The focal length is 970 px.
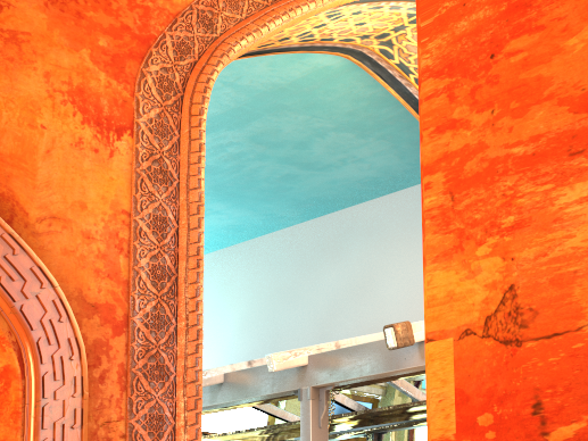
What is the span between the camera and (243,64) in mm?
7385

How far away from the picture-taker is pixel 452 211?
228cm

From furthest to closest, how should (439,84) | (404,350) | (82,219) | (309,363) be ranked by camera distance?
(309,363) → (404,350) → (82,219) → (439,84)

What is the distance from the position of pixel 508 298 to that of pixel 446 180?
36 cm

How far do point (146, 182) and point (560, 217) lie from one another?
105 inches

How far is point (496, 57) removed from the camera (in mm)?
2266

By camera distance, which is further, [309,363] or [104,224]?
[309,363]

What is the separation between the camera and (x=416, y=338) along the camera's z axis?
6985 millimetres

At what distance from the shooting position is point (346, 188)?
9.82 m

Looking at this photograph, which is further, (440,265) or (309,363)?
(309,363)

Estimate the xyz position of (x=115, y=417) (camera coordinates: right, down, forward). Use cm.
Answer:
(-66, 78, 411)

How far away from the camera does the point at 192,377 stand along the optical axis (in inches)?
167

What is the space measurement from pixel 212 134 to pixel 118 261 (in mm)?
4448

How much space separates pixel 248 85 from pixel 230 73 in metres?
0.22

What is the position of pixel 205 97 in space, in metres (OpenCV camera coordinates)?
(-0.36, -0.52, 4.64)

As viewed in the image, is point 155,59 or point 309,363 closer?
point 155,59

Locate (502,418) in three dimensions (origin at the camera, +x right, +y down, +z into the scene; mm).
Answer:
(429, 419, 2039)

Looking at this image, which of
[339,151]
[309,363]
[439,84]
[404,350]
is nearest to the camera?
[439,84]

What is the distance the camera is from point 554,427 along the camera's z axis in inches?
75.7

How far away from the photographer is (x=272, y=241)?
11.3m

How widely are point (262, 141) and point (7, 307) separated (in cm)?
496

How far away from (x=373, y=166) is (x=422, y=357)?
2.62m

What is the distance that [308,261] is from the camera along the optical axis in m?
10.7
